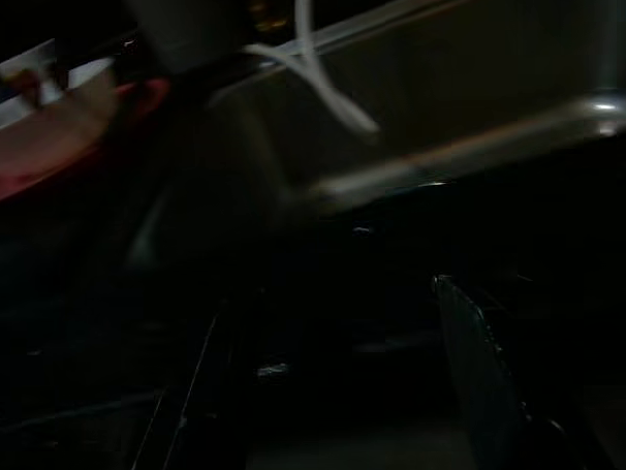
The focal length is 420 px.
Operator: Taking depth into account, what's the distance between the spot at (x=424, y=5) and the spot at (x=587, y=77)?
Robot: I get 7.7 inches.
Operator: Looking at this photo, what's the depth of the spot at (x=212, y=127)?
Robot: 18.2 inches, roughly.
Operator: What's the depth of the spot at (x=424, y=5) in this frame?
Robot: Depth: 17.4 inches.
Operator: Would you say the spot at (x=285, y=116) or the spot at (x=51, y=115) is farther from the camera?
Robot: The spot at (x=285, y=116) is the farther one.
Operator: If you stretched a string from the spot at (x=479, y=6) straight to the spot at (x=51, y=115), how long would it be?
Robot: Roughly 16.4 inches.
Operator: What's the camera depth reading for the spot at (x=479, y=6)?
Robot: Looks like 17.1 inches.
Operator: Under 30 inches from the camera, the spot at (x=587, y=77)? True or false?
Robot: true
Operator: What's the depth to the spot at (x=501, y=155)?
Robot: It's roughly 19.0 inches from the lens.
